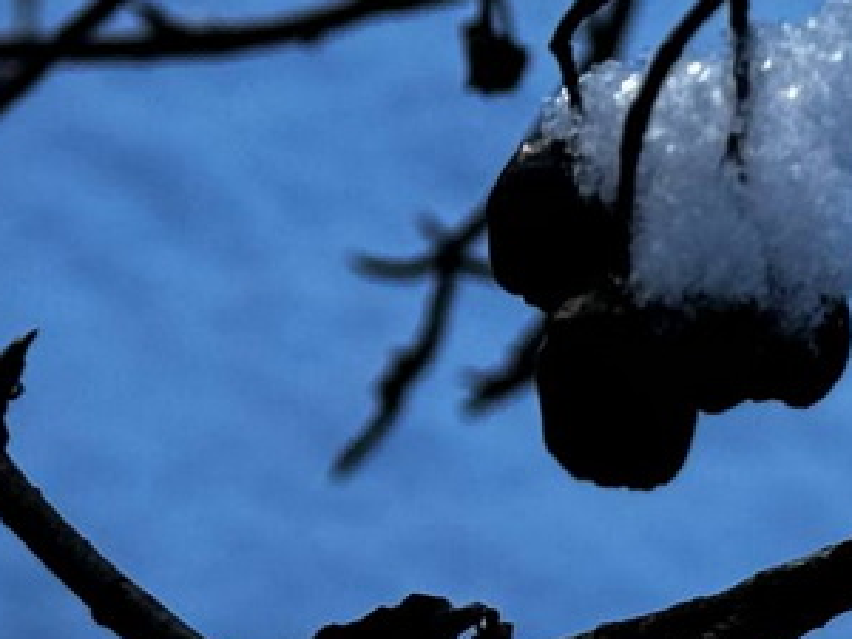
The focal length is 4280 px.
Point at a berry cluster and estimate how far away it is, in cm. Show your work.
Pixel: (634, 342)
Edge pixels: (489, 222), (810, 404)
Apparent size = sqrt((810 - 489)^2 + (404 - 222)^2) = 369 px
Real size ≈ 1.8 cm
Depth = focal length * real size / apparent size = 4280 * 1.8 / 369 = 20.9 cm
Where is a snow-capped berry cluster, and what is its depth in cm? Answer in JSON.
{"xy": [700, 237], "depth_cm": 21.2}
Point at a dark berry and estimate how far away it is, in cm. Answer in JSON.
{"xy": [614, 393], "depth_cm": 20.9}
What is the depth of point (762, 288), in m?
0.212
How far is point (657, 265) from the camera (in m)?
0.211
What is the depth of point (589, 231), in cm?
21.4
